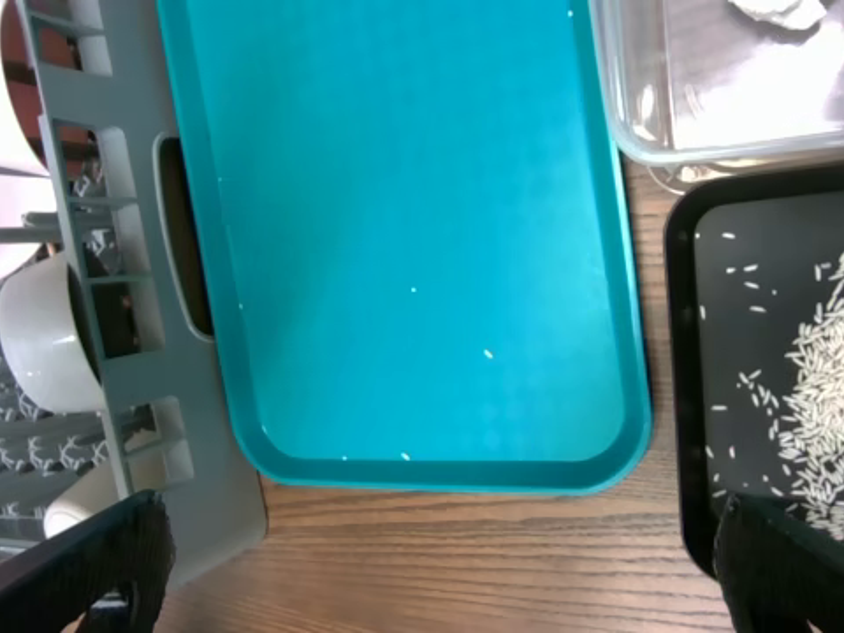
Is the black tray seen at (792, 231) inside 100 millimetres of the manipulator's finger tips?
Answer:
No.
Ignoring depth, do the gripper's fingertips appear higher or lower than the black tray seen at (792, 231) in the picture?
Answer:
Lower.
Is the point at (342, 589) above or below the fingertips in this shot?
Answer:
Below.
